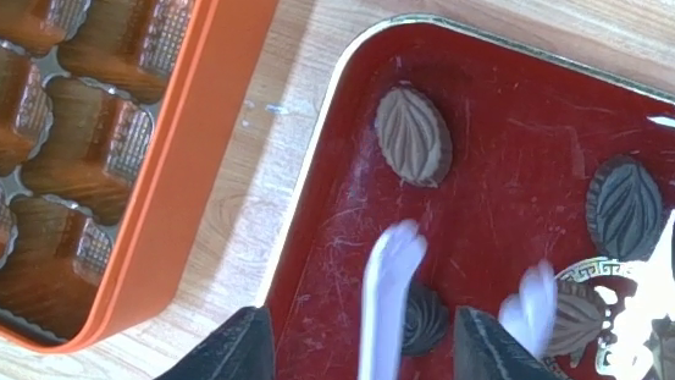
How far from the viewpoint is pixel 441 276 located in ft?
0.941

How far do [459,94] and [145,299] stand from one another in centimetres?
13.6

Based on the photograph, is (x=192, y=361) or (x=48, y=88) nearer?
(x=192, y=361)

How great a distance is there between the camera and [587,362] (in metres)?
0.274

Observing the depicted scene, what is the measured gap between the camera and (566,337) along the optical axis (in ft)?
0.856

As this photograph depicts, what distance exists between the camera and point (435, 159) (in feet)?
0.894

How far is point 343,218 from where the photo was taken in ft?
0.961

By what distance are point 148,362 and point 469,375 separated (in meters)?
0.232

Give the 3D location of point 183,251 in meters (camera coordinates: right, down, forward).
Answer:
(-0.059, 0.024, 0.305)

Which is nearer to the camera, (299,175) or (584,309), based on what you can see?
(584,309)

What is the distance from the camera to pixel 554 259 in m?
0.277

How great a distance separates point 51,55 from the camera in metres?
0.274

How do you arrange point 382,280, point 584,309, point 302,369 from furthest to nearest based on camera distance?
point 302,369
point 382,280
point 584,309

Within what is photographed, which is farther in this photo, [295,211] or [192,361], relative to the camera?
[295,211]

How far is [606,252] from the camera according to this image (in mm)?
270

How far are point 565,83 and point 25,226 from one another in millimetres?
197

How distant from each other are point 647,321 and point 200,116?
170 mm

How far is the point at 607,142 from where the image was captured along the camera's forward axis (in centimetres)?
27.0

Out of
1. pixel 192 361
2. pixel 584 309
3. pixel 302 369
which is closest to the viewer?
pixel 192 361

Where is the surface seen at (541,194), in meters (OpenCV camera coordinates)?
(0.072, 0.002, 0.277)

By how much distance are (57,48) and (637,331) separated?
222mm

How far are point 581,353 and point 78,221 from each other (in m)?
0.195

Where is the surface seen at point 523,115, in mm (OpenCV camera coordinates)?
(65, -26, 277)
